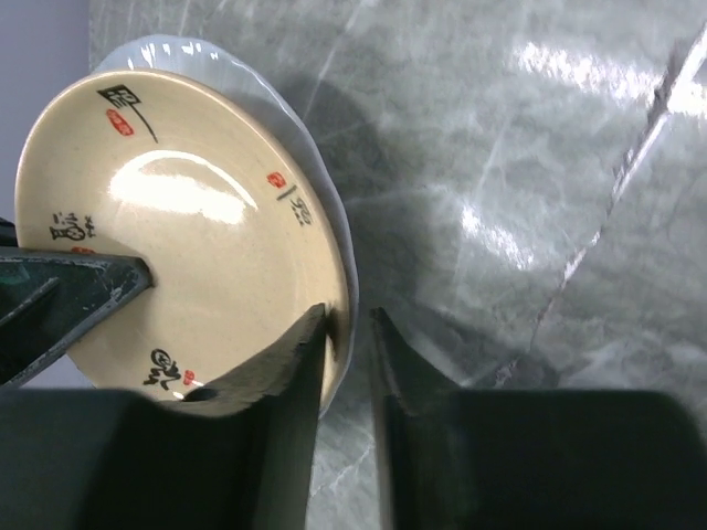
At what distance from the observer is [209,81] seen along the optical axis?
6.30 inches

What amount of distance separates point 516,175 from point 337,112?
8.3 centimetres

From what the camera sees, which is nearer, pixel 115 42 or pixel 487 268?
pixel 487 268

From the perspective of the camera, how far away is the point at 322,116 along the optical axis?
7.22 inches

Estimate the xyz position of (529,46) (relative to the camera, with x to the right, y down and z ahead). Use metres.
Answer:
(0.045, -0.058, 0.116)

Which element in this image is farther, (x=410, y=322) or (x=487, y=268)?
(x=410, y=322)

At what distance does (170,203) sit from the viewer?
0.175 m

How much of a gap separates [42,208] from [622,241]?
21.0 cm

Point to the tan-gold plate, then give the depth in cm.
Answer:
(189, 221), 17.5 cm

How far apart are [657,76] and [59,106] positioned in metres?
0.184

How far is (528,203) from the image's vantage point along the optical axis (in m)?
0.123

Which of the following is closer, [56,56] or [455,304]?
[455,304]

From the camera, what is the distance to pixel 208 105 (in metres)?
0.138

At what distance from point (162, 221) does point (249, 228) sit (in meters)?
0.041

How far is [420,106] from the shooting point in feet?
0.478

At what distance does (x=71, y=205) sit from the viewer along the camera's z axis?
0.592ft

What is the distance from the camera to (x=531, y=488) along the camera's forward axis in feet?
0.097

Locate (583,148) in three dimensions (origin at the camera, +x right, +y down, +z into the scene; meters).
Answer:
(0.057, -0.029, 0.110)
